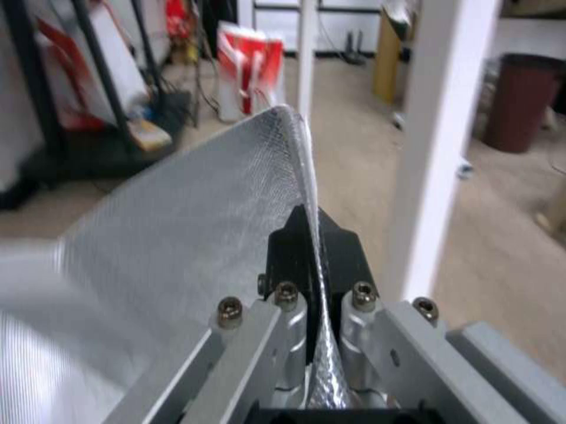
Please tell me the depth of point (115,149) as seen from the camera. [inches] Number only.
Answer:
37.1
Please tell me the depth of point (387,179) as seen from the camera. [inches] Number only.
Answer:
41.1
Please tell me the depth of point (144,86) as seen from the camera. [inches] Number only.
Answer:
41.7
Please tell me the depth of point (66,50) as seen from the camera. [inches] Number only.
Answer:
33.9
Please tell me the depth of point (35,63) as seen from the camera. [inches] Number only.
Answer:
31.7
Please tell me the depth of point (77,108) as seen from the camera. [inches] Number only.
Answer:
40.4
